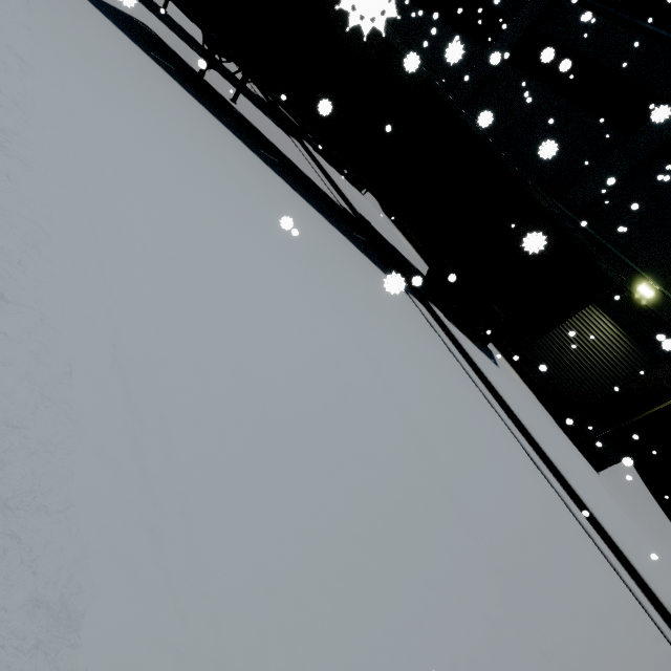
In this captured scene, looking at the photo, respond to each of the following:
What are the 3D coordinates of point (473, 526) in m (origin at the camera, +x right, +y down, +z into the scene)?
(1.85, 2.56, 4.49)

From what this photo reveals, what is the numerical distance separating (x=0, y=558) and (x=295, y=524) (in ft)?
6.00

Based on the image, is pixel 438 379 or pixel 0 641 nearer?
pixel 0 641

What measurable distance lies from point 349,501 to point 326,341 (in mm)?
2377

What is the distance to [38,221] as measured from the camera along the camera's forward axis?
3068 millimetres

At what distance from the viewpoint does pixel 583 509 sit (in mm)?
7434

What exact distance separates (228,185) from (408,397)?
532 centimetres

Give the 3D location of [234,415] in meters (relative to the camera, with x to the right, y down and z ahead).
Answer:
(-0.95, 0.75, 3.15)

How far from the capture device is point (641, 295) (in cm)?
1193

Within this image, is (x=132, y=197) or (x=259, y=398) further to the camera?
(x=132, y=197)

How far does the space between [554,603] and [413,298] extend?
7.27 meters

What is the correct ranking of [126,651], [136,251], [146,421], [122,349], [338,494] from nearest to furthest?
[126,651] < [146,421] < [122,349] < [338,494] < [136,251]

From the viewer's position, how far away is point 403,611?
2.96 m

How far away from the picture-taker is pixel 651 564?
7.71m

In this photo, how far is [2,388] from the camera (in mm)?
2049

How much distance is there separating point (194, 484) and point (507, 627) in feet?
12.5

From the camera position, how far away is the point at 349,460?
378 centimetres

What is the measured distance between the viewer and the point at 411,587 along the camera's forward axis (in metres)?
3.19

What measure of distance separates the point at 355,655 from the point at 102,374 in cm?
283

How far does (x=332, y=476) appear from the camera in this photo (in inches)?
136

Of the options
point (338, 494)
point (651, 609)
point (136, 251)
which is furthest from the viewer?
point (651, 609)

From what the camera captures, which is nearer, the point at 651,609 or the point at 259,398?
the point at 259,398

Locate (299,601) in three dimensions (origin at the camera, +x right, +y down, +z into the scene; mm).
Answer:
(-265, 1950, 2461)
